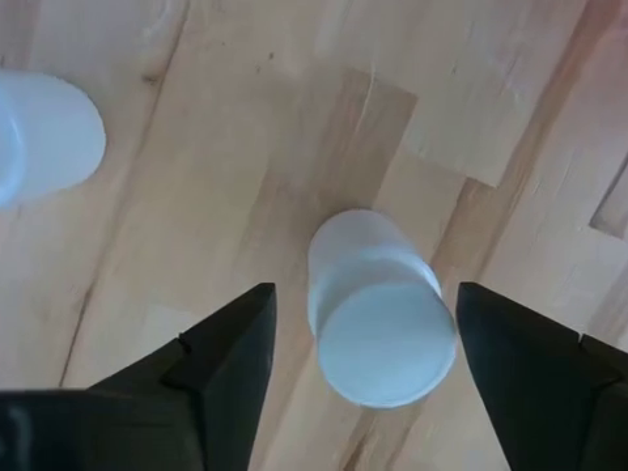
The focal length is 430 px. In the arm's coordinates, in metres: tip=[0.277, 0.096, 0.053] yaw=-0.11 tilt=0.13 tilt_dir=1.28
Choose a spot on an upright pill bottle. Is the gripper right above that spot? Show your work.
Upright pill bottle: at (377, 314)
Going straight down, the gripper lands at: (378, 305)
Gap right in the picture ≈ -0.001 m
Gap up in the picture ≈ 0.000 m
Picture right, in the arm's axes = (cos(yaw), sin(yaw)) = (cos(-0.11), sin(-0.11)) = (0.994, -0.110)
Picture up, in the arm's axes = (-sin(yaw), cos(yaw)) = (0.110, 0.994)
Move = gap right * picture right + gap up * picture up = -0.001 * (0.994, -0.110) + 0.000 * (0.110, 0.994) = (-0.001, 0.000) m
New position = tip + move = (0.277, 0.096) + (-0.001, 0.000) = (0.276, 0.096) m
Distance to move = sqrt((-0.001)^2 + 0.000^2) = 0.001 m
Lined up (within 0.02 m)? 0.001 < 0.02, so yes
